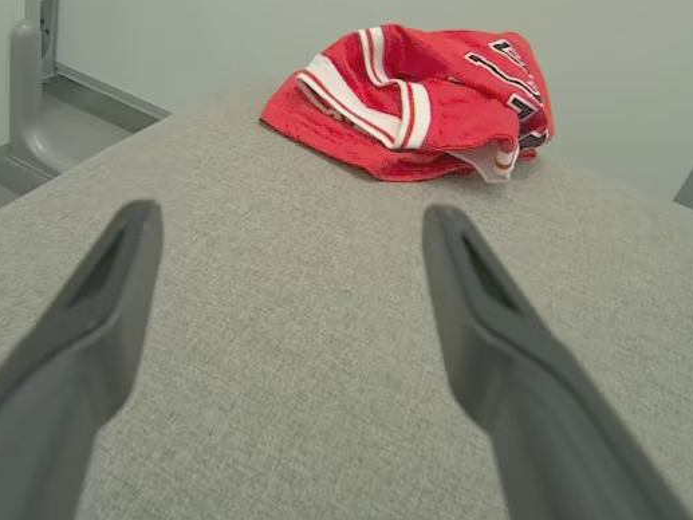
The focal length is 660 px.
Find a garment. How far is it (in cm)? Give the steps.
Position in the image: (417, 105)
Edges: (270, 101), (549, 105)
Span in pixels = sqrt((549 - 270)^2 + (105 - 101)^2) = 279 px
Actual span: about 18.7 cm
Depth = focal length * actual span / span in pixels = 660 * 18.7 / 279 = 44.2 cm
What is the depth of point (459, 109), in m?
0.420
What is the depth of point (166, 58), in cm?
104.0
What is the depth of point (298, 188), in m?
0.390
